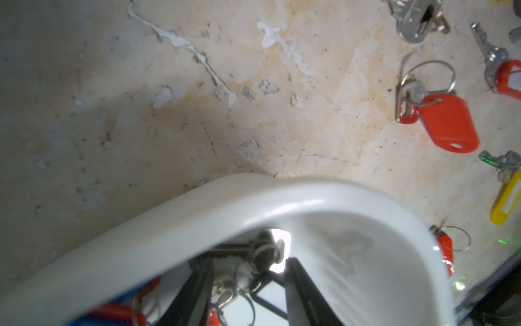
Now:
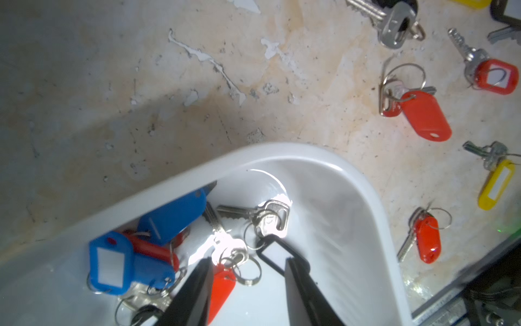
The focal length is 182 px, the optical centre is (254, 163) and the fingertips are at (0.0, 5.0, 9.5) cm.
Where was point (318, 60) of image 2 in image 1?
[328, 53]
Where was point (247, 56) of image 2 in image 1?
[238, 43]
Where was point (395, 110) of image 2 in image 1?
[413, 116]
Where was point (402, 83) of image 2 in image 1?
[422, 84]
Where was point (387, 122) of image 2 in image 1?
[403, 130]
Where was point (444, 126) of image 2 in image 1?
[472, 136]
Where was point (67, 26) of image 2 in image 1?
out of view
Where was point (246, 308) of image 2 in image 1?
out of view
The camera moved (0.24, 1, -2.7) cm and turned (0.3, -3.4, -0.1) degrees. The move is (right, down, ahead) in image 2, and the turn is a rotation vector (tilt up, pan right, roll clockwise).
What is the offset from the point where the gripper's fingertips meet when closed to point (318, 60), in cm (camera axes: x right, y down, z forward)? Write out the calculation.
Match in image 1: (328, 53)
Lens distortion: small
Corrected for the turn = (328, 53) rotated by (-0.3, 3.4, 0.1) degrees = (341, 52)
Shift in x = 341 - 318 = 23 px
Pixels from centre = 341 - 254 = 87 px
Depth = (focal length * move right - pixels from centre * move ahead) / shift = (182 * 0.24 - 87 * (-2.7)) / 23 = (43.68 - (-234.9)) / 23 = 278.58 / 23 = 12.1 cm
Right of the camera ~ 4.3 cm
Down from the camera ~ -6.4 cm
From the fingertips = (right, down, depth) - fingertips = (4.3, -6.4, 12.1) - (0.0, 5.0, 9.5) = (4.3, -11.4, 2.6) cm
Would closing now pinch that exact spot? no
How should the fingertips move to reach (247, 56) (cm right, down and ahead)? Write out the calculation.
Match in image 1: (238, 43)
Lens distortion: small, but non-square pixels can throw off triangulation
Depth ~ 11.4 cm
Right of the camera ~ -0.5 cm
Down from the camera ~ -6.3 cm
From the fingertips = (right, down, depth) - fingertips = (-0.5, -6.3, 11.4) - (0.0, 5.0, 9.5) = (-0.5, -11.3, 1.9) cm
Would closing now pinch that exact spot? no
